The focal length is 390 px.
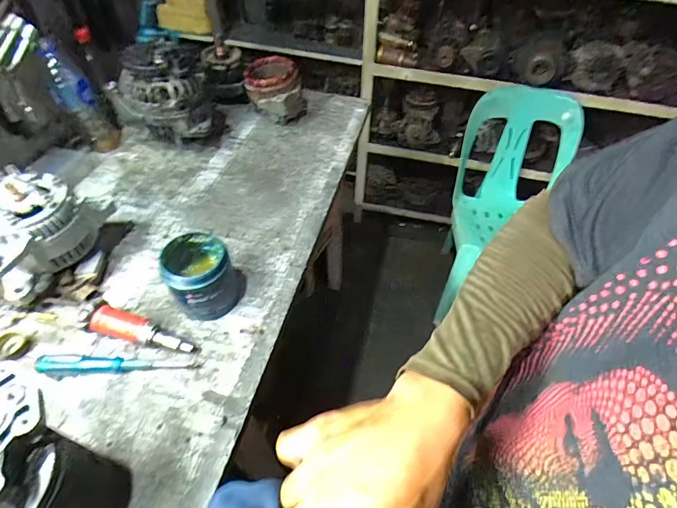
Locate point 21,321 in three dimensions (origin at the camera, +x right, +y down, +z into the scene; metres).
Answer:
(-0.447, 0.095, 0.580)

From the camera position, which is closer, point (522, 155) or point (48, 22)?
point (48, 22)

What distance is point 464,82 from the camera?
1423 mm

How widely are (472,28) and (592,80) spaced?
48.6 centimetres

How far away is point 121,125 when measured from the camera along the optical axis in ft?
2.78

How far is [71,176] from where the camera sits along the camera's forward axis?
0.79 metres

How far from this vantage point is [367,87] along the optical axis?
151.0 cm

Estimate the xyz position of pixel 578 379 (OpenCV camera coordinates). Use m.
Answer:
(0.167, 0.087, 0.263)

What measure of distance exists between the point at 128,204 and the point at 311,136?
1.343 ft

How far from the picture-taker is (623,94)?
127.5 centimetres

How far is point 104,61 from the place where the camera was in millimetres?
847

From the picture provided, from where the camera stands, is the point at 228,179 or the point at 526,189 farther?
the point at 526,189

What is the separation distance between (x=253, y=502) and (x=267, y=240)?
475 mm

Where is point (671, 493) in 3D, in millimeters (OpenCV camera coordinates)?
(158, 114, 177)

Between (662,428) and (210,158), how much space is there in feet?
2.79

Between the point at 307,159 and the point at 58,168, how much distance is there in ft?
1.57

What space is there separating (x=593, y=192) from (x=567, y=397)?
149mm

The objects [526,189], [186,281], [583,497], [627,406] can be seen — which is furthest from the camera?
[526,189]

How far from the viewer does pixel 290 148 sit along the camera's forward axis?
2.909 feet

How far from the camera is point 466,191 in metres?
1.85

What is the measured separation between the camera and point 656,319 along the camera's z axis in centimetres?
20.8

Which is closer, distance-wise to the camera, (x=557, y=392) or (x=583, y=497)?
(x=583, y=497)

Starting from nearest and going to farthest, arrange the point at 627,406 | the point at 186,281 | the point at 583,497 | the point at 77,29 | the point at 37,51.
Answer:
the point at 627,406 < the point at 583,497 < the point at 186,281 < the point at 37,51 < the point at 77,29
